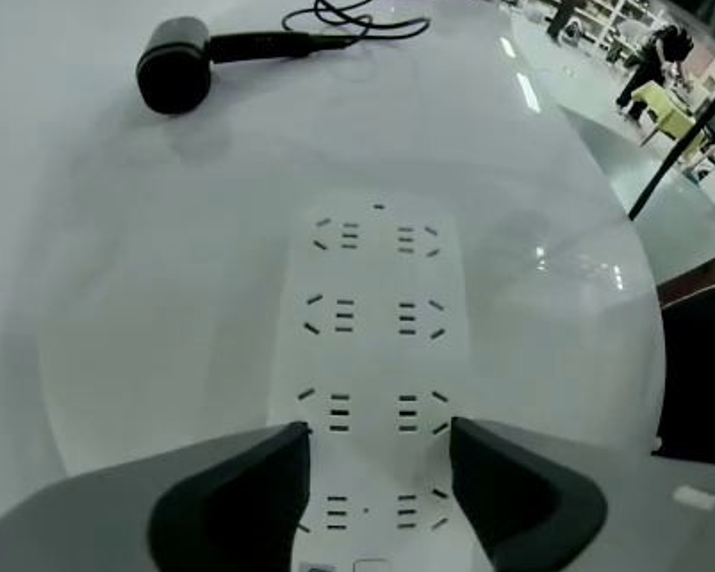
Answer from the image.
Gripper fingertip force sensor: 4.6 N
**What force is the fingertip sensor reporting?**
The fingertip sensor reports 4.6 N.

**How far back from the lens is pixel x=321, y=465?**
It's about 3.7 in away.

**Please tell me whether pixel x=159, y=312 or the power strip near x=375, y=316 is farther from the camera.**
Pixel x=159, y=312 is further.

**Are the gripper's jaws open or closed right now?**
Open, with a gap between them

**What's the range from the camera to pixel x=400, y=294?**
Depth: 4.4 in.

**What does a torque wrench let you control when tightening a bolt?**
How much twisting force is applied

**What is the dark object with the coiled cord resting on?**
It is resting on a glossy white surface.

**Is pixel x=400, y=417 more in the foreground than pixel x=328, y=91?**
Yes

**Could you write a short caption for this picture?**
A robot gripper hovers over a slotted white panel on a shiny white table, with a black hair-dryer-like device lying beyond it.

